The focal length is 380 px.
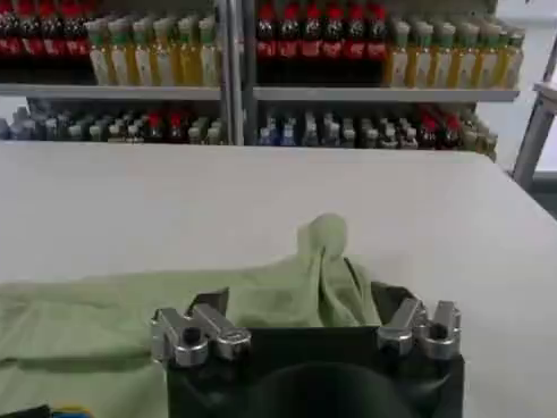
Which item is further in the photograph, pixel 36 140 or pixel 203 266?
pixel 36 140

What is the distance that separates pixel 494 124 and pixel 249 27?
4.208 ft

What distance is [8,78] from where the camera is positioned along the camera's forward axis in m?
1.287

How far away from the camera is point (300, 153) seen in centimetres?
59.3

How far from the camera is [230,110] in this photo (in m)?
1.208

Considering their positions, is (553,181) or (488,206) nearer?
(488,206)

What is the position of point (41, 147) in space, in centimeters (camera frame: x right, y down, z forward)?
(-37.9, -9.9, 61.6)

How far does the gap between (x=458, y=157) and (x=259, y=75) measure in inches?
33.38

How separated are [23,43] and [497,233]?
4.819 ft

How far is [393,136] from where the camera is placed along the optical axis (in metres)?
1.299

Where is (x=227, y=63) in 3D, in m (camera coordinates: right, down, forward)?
(-0.151, -0.435, 1.137)

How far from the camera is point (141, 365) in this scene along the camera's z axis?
25.7 centimetres

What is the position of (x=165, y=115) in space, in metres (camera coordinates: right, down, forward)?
(-0.416, -0.343, 1.406)

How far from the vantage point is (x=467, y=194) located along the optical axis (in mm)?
473

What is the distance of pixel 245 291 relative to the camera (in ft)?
1.013

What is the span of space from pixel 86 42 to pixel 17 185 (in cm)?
94.5

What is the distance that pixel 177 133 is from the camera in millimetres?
1345

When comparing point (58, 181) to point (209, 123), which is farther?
point (209, 123)

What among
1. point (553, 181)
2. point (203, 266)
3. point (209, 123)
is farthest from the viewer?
point (553, 181)

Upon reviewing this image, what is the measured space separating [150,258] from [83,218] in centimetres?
12.1

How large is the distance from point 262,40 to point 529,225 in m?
1.024

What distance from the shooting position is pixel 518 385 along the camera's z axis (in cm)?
23.9

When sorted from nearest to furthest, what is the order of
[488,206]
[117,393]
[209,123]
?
[117,393] → [488,206] → [209,123]
